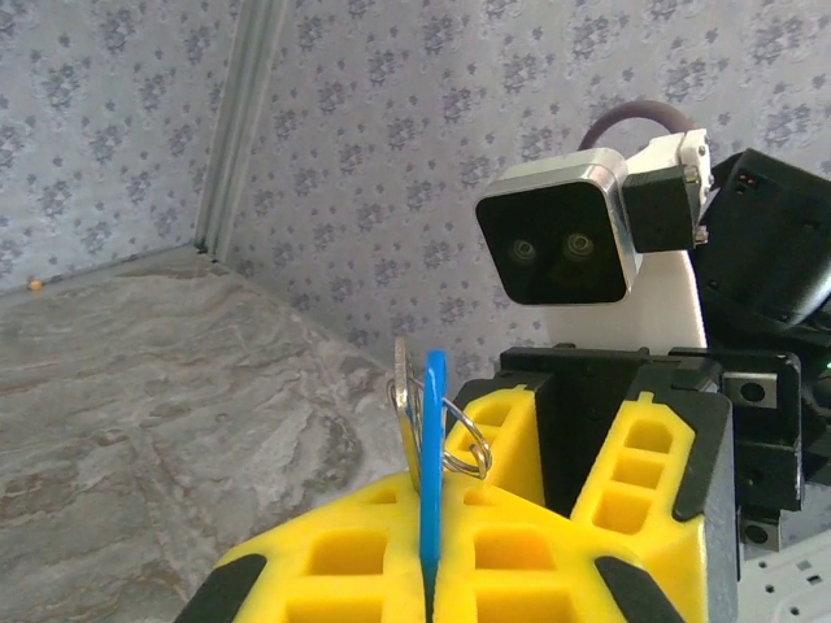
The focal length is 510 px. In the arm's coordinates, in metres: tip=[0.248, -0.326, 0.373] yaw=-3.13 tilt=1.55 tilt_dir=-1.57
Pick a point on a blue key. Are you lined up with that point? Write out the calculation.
Blue key: at (430, 428)
Where the gripper would land if lowered straight down: below the picture
Error right in the picture ≈ -0.010 m
Error up in the picture ≈ -0.011 m, after correcting for the viewing angle (in raw pixels, the point is above the landing spot)
Picture right, in the arm's axes = (cos(yaw), sin(yaw)) = (cos(-3.13), sin(-3.13)) = (-1.000, -0.012)
Picture up, in the arm's axes = (-sin(yaw), cos(yaw)) = (0.012, -1.000)
Move = error right × picture right + error up × picture up = -0.010 × (-1.000, -0.012) + (-0.011) × (0.012, -1.000) = (0.010, 0.011) m
Target = tip + move = (0.248, -0.326) + (0.010, 0.011) = (0.258, -0.315) m
Length of the move = √(0.010² + 0.011²) = 0.015 m
Lined up (within 0.02 m)? 0.015 < 0.02, so yes
